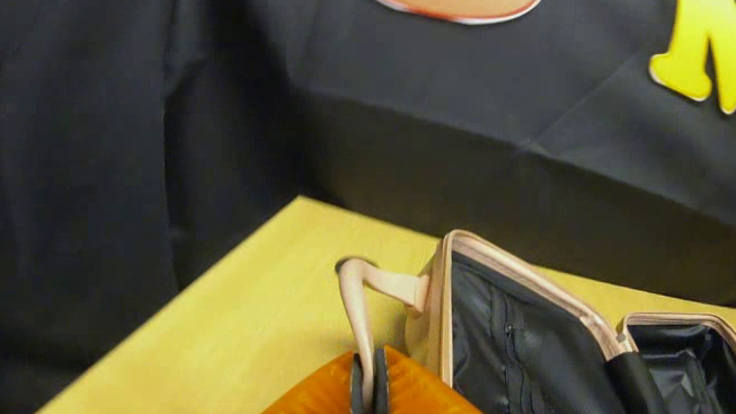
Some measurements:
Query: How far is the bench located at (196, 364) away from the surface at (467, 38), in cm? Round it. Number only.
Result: 45
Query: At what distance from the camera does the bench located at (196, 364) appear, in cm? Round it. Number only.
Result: 22
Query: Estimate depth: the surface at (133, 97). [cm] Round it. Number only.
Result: 37
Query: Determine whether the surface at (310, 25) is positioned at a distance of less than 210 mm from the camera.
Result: no
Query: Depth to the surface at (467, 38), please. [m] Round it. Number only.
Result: 0.36
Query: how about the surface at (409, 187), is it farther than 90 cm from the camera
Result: no
